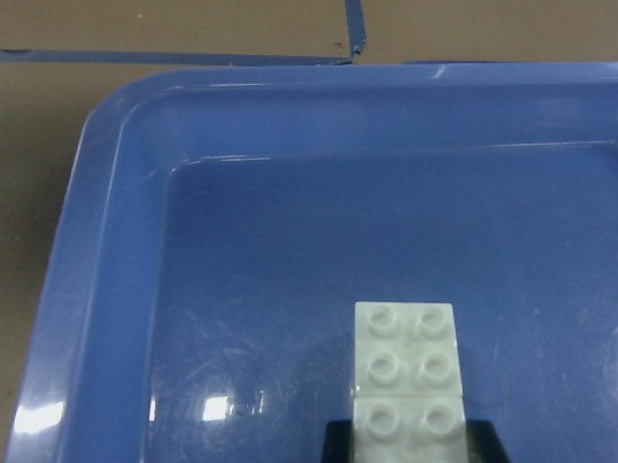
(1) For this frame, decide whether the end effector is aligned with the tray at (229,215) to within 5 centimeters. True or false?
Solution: False
